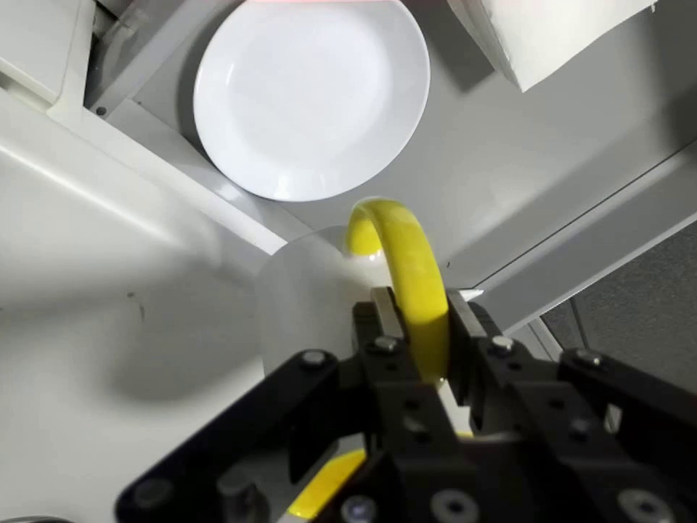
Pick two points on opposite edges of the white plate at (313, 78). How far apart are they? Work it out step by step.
Actual size ≈ 18.7 cm
Edges: (194, 100), (425, 100)
Size in pixels = 425 − 194 = 231 px
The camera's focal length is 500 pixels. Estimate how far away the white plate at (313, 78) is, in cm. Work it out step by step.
Distance = focal length × actual size ÷ size in pixels = 500 × 18.7 ÷ 231 = 40.5 cm
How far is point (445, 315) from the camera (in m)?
0.149
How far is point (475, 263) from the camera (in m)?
0.632
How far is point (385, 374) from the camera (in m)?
0.113
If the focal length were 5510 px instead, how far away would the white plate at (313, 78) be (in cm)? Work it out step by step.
Distance = focal length × actual size ÷ size in pixels = 5510 × 18.7 ÷ 231 = 446.0 cm
